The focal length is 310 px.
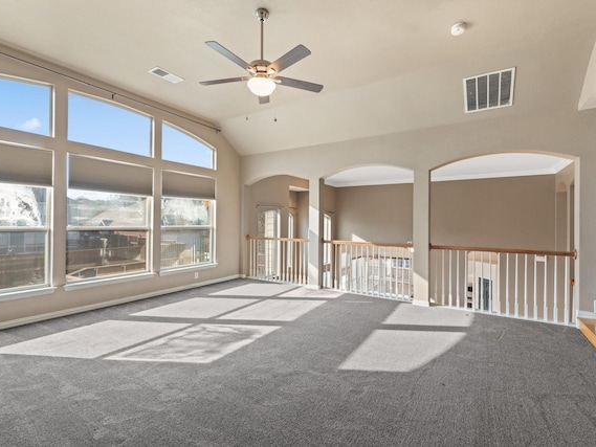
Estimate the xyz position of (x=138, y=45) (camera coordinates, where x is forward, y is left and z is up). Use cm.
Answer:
(376, 190, 212)

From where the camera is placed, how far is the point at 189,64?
4164 mm

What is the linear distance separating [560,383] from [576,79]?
11.3 feet

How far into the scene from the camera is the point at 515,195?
8.02 metres

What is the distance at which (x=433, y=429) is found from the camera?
6.56 feet

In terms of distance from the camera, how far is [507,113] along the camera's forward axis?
14.3ft

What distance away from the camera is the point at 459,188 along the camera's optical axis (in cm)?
884

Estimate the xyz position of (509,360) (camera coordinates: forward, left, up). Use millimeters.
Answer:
(2976, -2035, -1320)

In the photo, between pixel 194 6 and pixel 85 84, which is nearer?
pixel 194 6

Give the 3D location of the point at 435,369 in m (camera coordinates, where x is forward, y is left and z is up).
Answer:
(2.82, -1.25, -1.32)

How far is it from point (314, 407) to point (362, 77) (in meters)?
4.06

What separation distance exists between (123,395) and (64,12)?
3681 mm

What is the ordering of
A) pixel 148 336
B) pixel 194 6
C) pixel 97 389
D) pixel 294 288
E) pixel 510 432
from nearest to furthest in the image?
1. pixel 510 432
2. pixel 97 389
3. pixel 194 6
4. pixel 148 336
5. pixel 294 288

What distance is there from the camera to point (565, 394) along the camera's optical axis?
7.87 feet

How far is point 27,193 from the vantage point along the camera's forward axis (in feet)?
13.3

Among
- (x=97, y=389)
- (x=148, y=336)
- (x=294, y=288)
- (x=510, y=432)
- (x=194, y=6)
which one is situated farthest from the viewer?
(x=294, y=288)

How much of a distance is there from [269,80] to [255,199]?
16.7 ft

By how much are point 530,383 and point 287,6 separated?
3.97m

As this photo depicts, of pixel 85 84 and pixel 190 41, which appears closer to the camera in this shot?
pixel 190 41

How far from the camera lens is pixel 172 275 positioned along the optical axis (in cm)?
579

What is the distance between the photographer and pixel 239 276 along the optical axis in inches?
281

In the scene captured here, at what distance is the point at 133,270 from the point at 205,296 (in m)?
1.26
